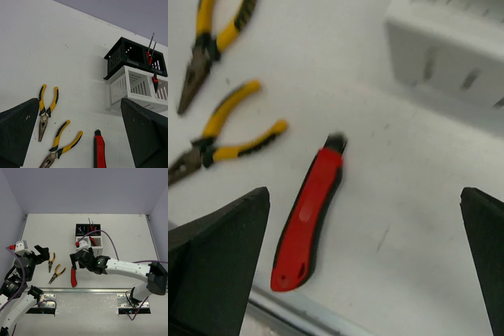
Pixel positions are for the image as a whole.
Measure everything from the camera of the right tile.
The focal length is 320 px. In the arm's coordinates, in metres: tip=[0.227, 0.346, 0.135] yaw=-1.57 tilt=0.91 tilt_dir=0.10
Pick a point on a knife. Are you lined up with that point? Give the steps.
Knife: pixel (307, 223)
Going straight down, the gripper lands at: (386, 183)
Error right in the picture: about -0.069 m
Error up in the picture: about -0.033 m
Picture right, in the arm's axes = (cos(yaw), sin(yaw)) = (cos(-1.57), sin(-1.57)) = (0.001, -1.000)
Picture up, in the arm's axes = (-sin(yaw), cos(yaw)) = (1.000, 0.001)
Move = error right * picture right + error up * picture up = -0.069 * (0.001, -1.000) + (-0.033) * (1.000, 0.001) = (-0.033, 0.069) m
Target = tip + move = (0.227, 0.346) + (-0.033, 0.069) = (0.194, 0.415) m
Distance to move = sqrt((-0.033)^2 + 0.069^2) = 0.076 m
Lined up (within 0.02 m)? 0.076 >= 0.02, so no
